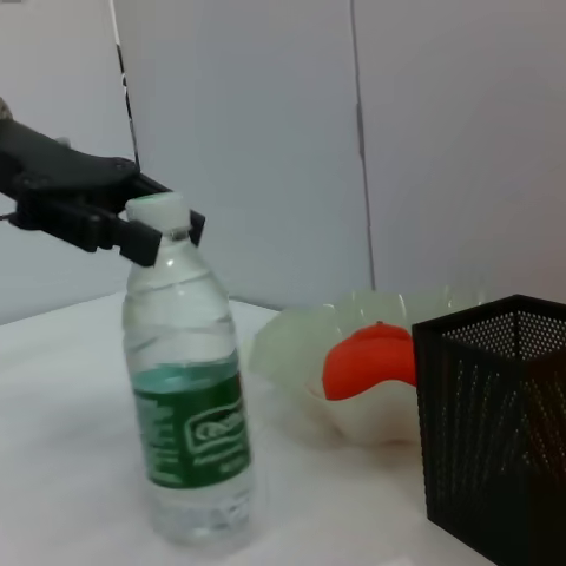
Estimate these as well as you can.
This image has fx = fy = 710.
In the real world, how long is the bottle, in centimetres? Answer in JSON.
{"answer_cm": 19.0}

From this photo, how wide is the bottle, in centimetres? Answer in JSON.
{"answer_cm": 5.7}

